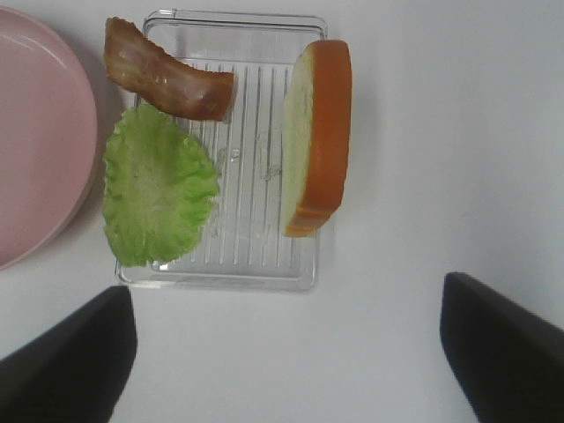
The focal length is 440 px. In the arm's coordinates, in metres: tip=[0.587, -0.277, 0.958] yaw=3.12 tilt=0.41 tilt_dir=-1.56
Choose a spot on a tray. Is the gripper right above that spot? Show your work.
Tray: pixel (243, 253)
Spot straight below the gripper: (279, 247)
Error right in the picture: about -0.028 m
Error up in the picture: about -0.005 m
Picture right, in the arm's axes = (cos(yaw), sin(yaw)) = (cos(3.12), sin(3.12)) = (-1.000, 0.022)
Picture up, in the arm's axes = (-sin(yaw), cos(yaw)) = (-0.022, -1.000)
Move = error right * picture right + error up * picture up = -0.028 * (-1.000, 0.022) + (-0.005) * (-0.022, -1.000) = (0.028, 0.004) m
Target = tip + move = (0.587, -0.277) + (0.028, 0.004) = (0.615, -0.273) m
Length of the move = sqrt(0.028^2 + 0.004^2) = 0.028 m
Lined up (within 0.02 m)? 0.028 >= 0.02, so no
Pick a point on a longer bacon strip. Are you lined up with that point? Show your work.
Longer bacon strip: pixel (181, 90)
Spot straight below the gripper: (279, 247)
Error right in the picture: about -0.080 m
Error up in the picture: about 0.123 m
Picture right, in the arm's axes = (cos(yaw), sin(yaw)) = (cos(3.12), sin(3.12)) = (-1.000, 0.022)
Picture up, in the arm's axes = (-sin(yaw), cos(yaw)) = (-0.022, -1.000)
Move = error right * picture right + error up * picture up = -0.080 * (-1.000, 0.022) + 0.123 * (-0.022, -1.000) = (0.077, -0.125) m
Target = tip + move = (0.587, -0.277) + (0.077, -0.125) = (0.664, -0.402) m
Length of the move = sqrt(0.077^2 + (-0.125)^2) = 0.147 m
Lined up (within 0.02 m)? 0.147 >= 0.02, so no
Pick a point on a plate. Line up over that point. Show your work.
Plate: pixel (48, 107)
Spot straight below the gripper: (279, 247)
Error right in the picture: about -0.183 m
Error up in the picture: about 0.108 m
Picture right, in the arm's axes = (cos(yaw), sin(yaw)) = (cos(3.12), sin(3.12)) = (-1.000, 0.022)
Picture up, in the arm's axes = (-sin(yaw), cos(yaw)) = (-0.022, -1.000)
Move = error right * picture right + error up * picture up = -0.183 * (-1.000, 0.022) + 0.108 * (-0.022, -1.000) = (0.181, -0.112) m
Target = tip + move = (0.587, -0.277) + (0.181, -0.112) = (0.768, -0.389) m
Length of the move = sqrt(0.181^2 + (-0.112)^2) = 0.213 m
Lined up already (within 0.02 m)? 0.213 >= 0.02, so no
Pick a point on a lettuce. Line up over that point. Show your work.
Lettuce: pixel (161, 189)
Spot straight below the gripper: (279, 247)
Error right in the picture: about -0.088 m
Error up in the picture: about 0.043 m
Picture right, in the arm's axes = (cos(yaw), sin(yaw)) = (cos(3.12), sin(3.12)) = (-1.000, 0.022)
Picture up, in the arm's axes = (-sin(yaw), cos(yaw)) = (-0.022, -1.000)
Move = error right * picture right + error up * picture up = -0.088 * (-1.000, 0.022) + 0.043 * (-0.022, -1.000) = (0.087, -0.045) m
Target = tip + move = (0.587, -0.277) + (0.087, -0.045) = (0.674, -0.322) m
Length of the move = sqrt(0.087^2 + (-0.045)^2) = 0.098 m
Lined up already (within 0.02 m)? 0.098 >= 0.02, so no
